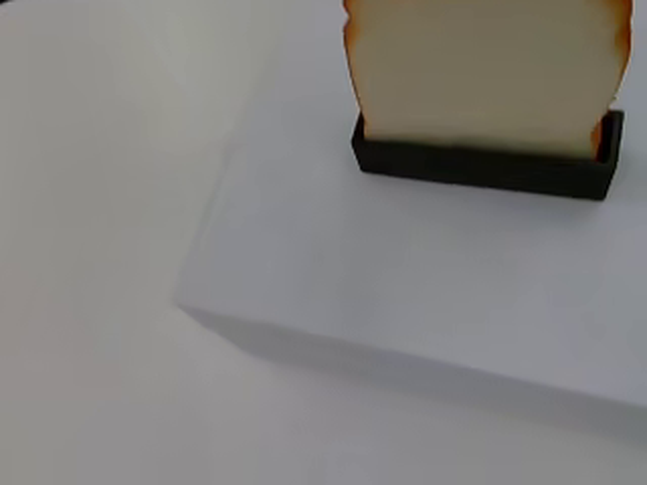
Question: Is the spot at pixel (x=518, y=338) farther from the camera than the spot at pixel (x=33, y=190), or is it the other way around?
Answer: the spot at pixel (x=33, y=190)

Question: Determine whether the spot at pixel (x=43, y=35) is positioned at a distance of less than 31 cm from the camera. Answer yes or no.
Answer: no

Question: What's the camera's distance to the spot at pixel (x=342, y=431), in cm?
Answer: around 35.6 cm

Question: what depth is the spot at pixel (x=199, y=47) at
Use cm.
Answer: around 51.5 cm

